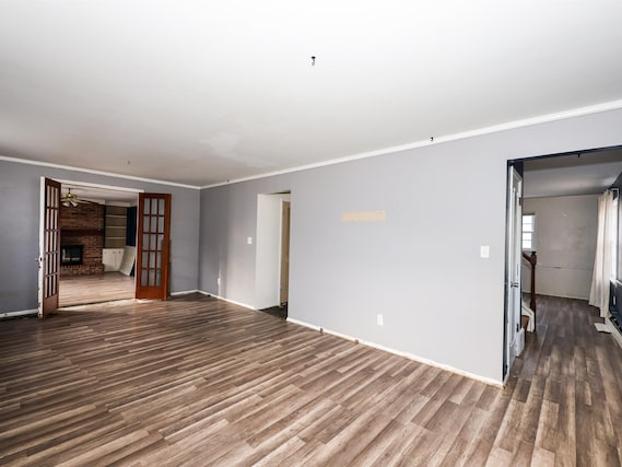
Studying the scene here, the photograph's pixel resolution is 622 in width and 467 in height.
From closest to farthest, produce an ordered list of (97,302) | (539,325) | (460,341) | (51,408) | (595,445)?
(595,445)
(51,408)
(460,341)
(539,325)
(97,302)

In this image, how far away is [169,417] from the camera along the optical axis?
2.30 metres

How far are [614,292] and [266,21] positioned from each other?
678cm

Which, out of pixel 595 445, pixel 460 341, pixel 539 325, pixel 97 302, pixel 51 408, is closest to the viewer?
pixel 595 445

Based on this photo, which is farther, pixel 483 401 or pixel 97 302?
pixel 97 302

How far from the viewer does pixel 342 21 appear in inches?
59.0

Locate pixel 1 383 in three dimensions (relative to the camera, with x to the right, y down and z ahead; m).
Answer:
(-2.75, 1.34, 2.79)

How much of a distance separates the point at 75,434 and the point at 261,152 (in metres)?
3.20

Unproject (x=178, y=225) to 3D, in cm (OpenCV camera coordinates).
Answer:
(-290, -17, 674)

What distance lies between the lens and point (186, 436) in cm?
208

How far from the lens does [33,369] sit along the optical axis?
10.1 feet

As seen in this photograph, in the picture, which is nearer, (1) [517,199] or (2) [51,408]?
(2) [51,408]

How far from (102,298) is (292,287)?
4203mm

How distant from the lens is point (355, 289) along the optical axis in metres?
3.96

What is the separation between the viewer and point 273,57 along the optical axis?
1.83 meters

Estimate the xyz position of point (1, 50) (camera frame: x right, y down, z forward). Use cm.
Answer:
(-185, -109, 188)

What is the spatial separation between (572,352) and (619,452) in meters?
2.06

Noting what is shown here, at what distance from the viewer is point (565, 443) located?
6.43 feet

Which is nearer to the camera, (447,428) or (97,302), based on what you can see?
(447,428)

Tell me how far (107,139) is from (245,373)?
3.10 m

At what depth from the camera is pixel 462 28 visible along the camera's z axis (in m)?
1.51

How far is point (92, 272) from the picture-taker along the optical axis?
9644mm

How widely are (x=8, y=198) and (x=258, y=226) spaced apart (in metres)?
3.83
